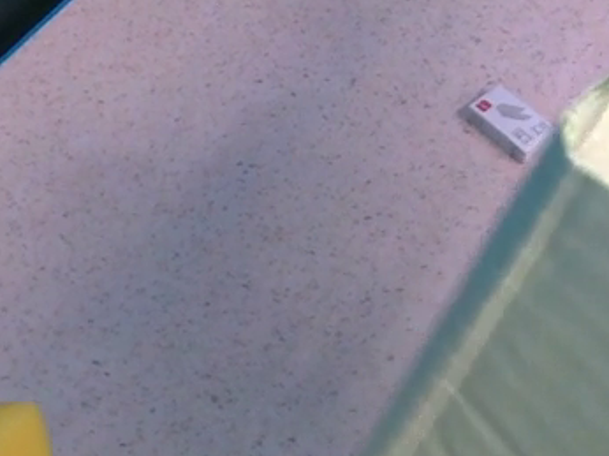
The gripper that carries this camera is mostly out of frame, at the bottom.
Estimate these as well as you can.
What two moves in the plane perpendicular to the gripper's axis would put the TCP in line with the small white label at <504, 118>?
Right: 12.9cm and down: 10.0cm
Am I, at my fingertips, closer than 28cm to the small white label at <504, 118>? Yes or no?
No
